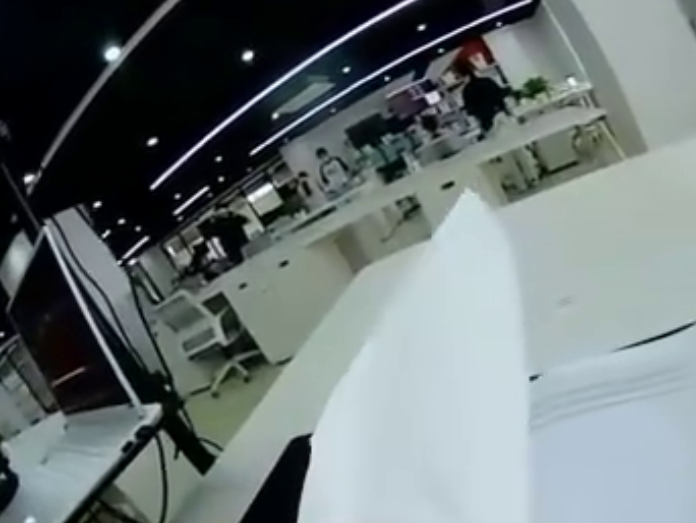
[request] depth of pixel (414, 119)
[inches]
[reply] 198.4 in
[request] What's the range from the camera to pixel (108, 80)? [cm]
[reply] 268.8 cm
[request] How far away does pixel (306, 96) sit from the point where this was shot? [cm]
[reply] 607.8 cm
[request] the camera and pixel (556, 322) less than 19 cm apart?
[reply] Nope
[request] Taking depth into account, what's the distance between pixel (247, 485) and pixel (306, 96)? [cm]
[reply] 628.7 cm
